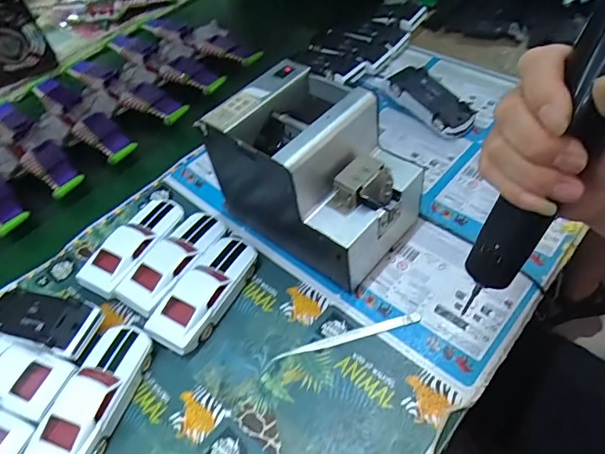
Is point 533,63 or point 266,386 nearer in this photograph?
point 533,63

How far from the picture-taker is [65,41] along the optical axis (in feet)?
2.953

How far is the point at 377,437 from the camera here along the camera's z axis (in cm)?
36.2

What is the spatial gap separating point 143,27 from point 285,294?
2.188ft

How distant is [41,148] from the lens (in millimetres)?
629

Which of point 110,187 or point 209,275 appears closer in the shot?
point 209,275

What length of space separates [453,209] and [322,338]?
209mm

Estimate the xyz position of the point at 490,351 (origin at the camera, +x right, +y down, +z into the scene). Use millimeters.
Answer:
(166, 110, 393)

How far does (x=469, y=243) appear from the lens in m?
0.470

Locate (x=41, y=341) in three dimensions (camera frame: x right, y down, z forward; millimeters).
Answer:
(-243, 107, 413)

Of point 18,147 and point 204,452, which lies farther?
point 18,147

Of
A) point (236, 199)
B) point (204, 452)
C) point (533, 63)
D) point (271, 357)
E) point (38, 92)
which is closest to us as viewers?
point (533, 63)

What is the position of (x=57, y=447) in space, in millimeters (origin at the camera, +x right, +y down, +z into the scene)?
(-199, 179, 360)

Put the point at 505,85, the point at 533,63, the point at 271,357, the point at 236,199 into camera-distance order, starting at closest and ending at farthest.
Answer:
1. the point at 533,63
2. the point at 271,357
3. the point at 236,199
4. the point at 505,85

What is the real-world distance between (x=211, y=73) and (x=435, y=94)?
0.360 meters

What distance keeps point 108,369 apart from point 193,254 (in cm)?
13.8

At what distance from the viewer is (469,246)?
467mm

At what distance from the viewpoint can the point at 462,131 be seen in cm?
55.8

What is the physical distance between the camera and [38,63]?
83.3 cm

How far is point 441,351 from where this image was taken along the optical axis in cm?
40.0

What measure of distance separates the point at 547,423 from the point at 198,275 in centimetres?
42.3

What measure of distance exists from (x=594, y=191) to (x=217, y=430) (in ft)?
1.104

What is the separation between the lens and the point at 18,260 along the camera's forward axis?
57.4cm
